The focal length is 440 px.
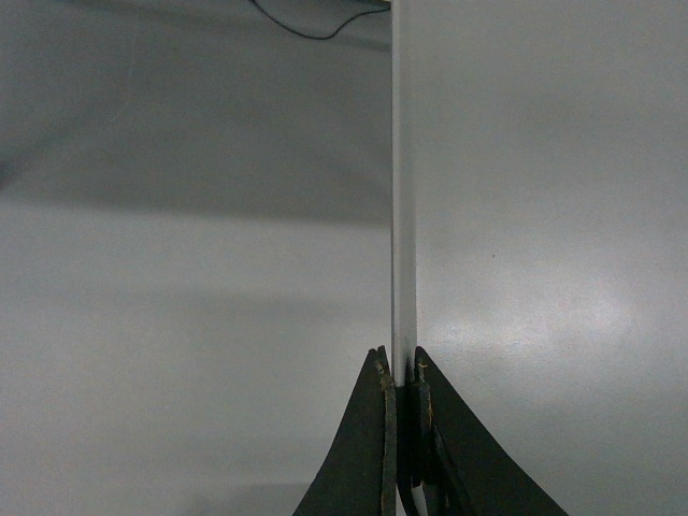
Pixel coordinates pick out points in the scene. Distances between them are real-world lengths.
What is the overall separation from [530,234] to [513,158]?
24 mm

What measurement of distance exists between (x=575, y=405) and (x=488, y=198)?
58 mm

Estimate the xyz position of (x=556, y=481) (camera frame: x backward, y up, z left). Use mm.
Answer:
(-104, -52, -49)

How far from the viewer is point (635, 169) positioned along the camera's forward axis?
130 mm

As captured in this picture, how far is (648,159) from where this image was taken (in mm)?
133

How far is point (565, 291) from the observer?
0.375 feet

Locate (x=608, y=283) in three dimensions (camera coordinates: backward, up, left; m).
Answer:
(-0.119, -0.005, -0.071)

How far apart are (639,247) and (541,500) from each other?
0.094 meters

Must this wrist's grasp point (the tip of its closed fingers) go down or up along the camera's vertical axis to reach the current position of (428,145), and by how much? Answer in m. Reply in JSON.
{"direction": "up", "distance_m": 0.058}

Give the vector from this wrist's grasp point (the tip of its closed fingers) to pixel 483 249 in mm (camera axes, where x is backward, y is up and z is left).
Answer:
(-14, 27, -26)

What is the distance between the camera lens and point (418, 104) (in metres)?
0.128

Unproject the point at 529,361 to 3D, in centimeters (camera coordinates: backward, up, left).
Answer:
(-10.8, -2.4, -4.4)

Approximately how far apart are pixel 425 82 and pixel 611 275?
7.7 centimetres

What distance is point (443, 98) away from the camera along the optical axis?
12.9 cm

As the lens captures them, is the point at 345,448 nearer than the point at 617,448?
Yes

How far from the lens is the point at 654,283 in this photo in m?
0.125

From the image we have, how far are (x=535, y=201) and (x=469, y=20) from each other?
6.5 cm

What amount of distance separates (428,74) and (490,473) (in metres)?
0.110

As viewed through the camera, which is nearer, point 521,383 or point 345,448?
point 345,448

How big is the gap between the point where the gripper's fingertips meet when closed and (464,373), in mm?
20

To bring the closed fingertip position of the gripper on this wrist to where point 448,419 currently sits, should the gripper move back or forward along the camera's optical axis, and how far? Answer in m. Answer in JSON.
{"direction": "back", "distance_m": 0.025}

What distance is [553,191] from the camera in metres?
0.121

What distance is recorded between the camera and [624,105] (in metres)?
0.133

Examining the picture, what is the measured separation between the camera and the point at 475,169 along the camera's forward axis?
0.122 meters

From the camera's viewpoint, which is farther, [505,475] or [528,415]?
[528,415]
